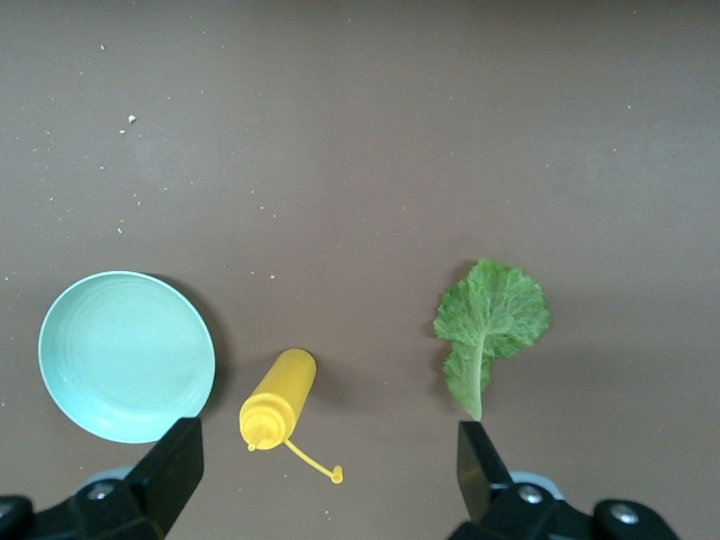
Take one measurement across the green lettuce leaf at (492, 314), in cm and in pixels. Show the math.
Real size ~ 14.3 cm
Edge pixels: (445, 378), (524, 273)
Apparent size = sqrt((524 - 445)**2 + (378 - 273)**2) = 131 px
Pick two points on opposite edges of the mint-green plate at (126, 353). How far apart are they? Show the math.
Real size ~ 19.2 cm
Edge pixels: (55, 400), (196, 311)
Apparent size = sqrt((196 - 55)**2 + (400 - 311)**2) = 167 px
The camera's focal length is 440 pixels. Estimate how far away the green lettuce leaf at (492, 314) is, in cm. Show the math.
Distance from the camera = focal length * real size / apparent size = 440 * 14.3 / 131 = 48.0 cm
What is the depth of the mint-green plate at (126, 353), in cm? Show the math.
Distance from the camera = focal length * real size / apparent size = 440 * 19.2 / 167 = 50.6 cm
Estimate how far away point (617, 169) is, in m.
0.46
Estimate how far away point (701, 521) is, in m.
0.52
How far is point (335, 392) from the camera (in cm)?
50.6
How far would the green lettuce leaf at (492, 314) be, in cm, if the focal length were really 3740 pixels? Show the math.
Distance from the camera = focal length * real size / apparent size = 3740 * 14.3 / 131 = 408.3 cm
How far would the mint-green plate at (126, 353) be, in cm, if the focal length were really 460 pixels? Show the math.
Distance from the camera = focal length * real size / apparent size = 460 * 19.2 / 167 = 52.9 cm
